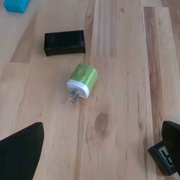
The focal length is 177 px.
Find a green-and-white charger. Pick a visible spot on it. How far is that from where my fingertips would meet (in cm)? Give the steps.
Where the fingertips would meet: at (107, 127), depth ≈ 10.9 cm
Green-and-white charger: at (82, 81), depth ≈ 22.2 cm
Ahead = object depth - fingertip depth = 22.2 - 10.9 = 11.3 cm
Right of the fingertips ≈ -2.0 cm
Down from the fingertips ≈ -3.9 cm
Distance = √(ahead² + right² + down²) = √(11.3² + (-2.0)² + (-3.9)²) = 12.1 cm
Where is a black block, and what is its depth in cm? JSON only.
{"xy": [64, 42], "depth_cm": 26.8}
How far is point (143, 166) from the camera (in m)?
0.207
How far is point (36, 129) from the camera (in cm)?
9.3
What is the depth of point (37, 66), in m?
0.271
